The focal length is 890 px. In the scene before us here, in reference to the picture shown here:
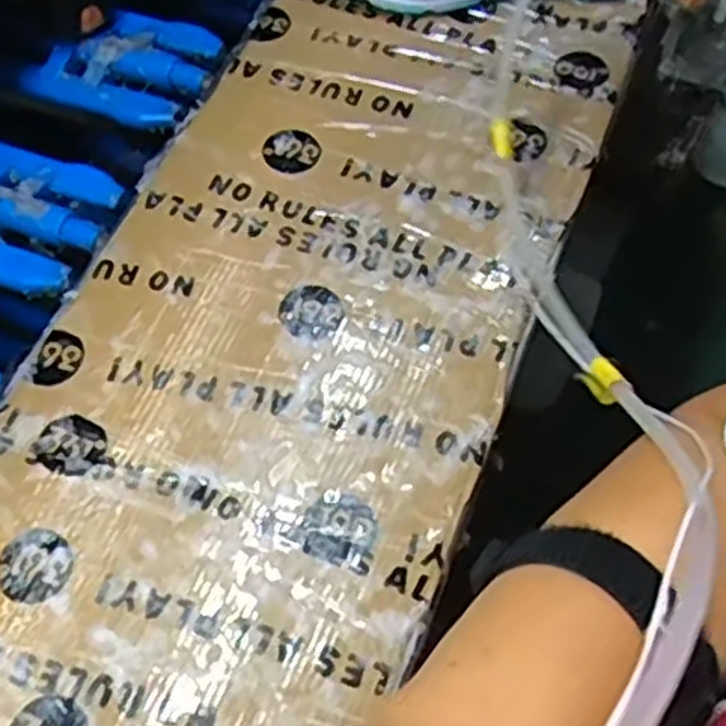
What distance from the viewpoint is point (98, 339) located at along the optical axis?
464mm

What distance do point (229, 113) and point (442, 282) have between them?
0.571 feet

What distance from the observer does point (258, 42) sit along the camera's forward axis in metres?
0.56

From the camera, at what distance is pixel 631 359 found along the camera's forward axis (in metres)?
1.56

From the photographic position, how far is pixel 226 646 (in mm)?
392

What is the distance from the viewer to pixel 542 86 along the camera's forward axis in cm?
55.7

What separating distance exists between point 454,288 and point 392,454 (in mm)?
103

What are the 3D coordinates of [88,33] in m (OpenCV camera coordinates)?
(-0.192, -0.230, 0.615)

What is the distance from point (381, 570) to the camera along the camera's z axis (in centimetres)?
40.9

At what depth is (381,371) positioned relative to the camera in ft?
1.50

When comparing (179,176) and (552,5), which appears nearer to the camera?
(179,176)

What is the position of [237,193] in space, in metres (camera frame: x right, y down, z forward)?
(-0.072, -0.097, 0.510)

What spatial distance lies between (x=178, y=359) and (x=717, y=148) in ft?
1.62

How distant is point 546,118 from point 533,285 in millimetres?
121

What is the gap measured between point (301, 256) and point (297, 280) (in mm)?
16

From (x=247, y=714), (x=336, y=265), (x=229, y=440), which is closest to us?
(x=247, y=714)

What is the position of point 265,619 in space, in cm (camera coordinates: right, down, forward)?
(-4.3, 11.4, 39.8)

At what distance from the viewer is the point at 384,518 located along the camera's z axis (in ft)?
1.38

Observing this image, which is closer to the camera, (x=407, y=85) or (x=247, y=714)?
(x=247, y=714)

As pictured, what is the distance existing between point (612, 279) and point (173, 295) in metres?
1.10

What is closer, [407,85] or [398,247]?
[398,247]

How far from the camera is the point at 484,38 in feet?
1.86

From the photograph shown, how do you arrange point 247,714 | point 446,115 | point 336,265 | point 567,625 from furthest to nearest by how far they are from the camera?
point 446,115, point 336,265, point 247,714, point 567,625
